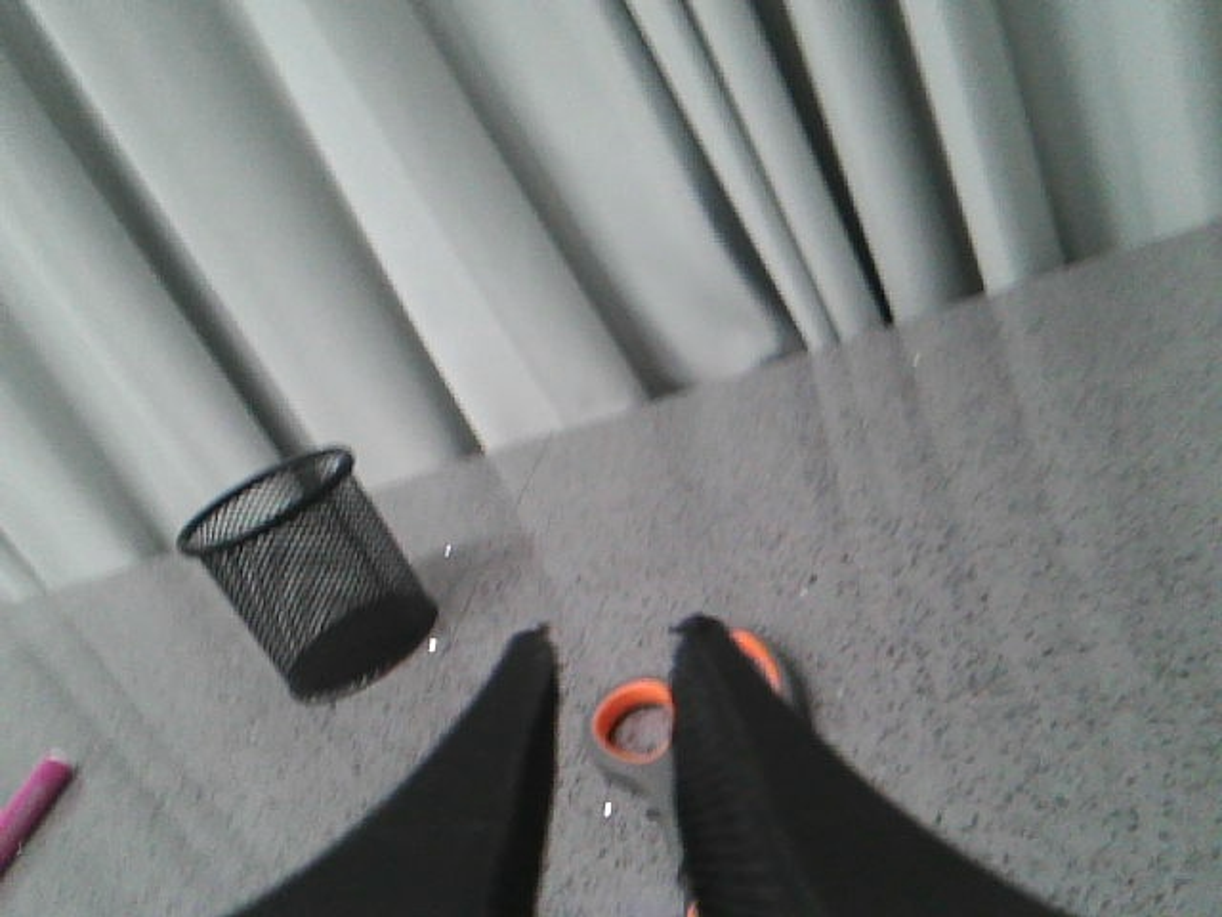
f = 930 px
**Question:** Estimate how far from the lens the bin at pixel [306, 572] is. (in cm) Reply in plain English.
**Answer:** Relative to the camera, the bin at pixel [306, 572] sits at a depth of 44.2 centimeters.

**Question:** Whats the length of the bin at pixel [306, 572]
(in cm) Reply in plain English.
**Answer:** The length of the bin at pixel [306, 572] is about 12.4 centimeters.

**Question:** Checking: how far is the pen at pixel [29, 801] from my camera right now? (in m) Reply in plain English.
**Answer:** The distance from the camera to the pen at pixel [29, 801] is 0.461 meters.

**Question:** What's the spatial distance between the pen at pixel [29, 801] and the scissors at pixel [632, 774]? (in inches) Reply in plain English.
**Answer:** The straight-line distance between the pen at pixel [29, 801] and the scissors at pixel [632, 774] is 13.3 inches.

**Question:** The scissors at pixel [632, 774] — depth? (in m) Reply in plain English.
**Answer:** Looking through the camera, the scissors at pixel [632, 774] is about 0.308 meters away.

